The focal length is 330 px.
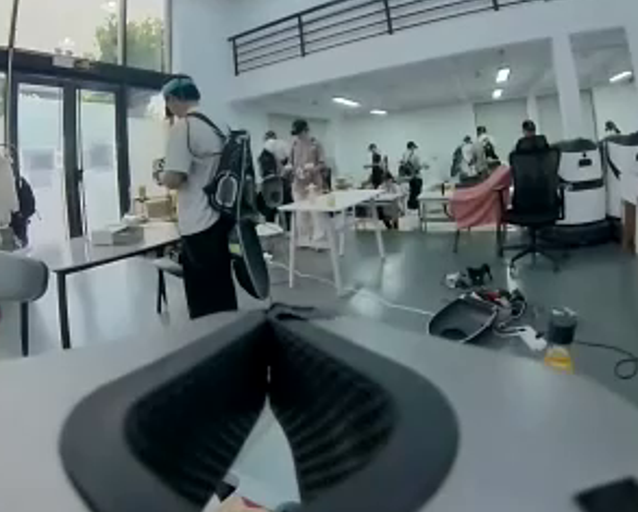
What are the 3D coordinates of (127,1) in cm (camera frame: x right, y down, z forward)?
(-304.3, -387.4, 355.9)

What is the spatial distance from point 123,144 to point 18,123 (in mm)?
1567

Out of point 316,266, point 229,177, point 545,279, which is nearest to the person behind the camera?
point 229,177

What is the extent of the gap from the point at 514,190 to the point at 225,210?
2.887m

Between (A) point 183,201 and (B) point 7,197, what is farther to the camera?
(B) point 7,197

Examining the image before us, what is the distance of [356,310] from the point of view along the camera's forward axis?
8.676 ft

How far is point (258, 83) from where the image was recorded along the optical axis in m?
5.335

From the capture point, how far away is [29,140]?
3.036m

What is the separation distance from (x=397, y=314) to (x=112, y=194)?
4.187 m

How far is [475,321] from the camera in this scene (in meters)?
2.093

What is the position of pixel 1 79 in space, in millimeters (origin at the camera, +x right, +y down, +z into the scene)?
(-3854, -1821, 2462)

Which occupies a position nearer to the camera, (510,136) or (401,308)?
(401,308)

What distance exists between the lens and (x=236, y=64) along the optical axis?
5495 millimetres

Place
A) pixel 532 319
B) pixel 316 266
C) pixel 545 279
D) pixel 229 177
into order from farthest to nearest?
pixel 316 266, pixel 545 279, pixel 532 319, pixel 229 177

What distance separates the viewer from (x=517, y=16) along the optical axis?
3.204m

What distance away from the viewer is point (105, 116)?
3.895m

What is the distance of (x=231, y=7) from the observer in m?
5.135

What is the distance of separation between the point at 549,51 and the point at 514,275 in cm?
313.8

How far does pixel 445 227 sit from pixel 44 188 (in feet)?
17.993

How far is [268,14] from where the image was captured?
15.795ft

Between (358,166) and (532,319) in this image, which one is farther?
(358,166)

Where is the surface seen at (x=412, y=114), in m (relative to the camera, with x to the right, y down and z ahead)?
(1.792, -2.482, 5.601)

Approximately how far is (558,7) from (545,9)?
0.172 meters
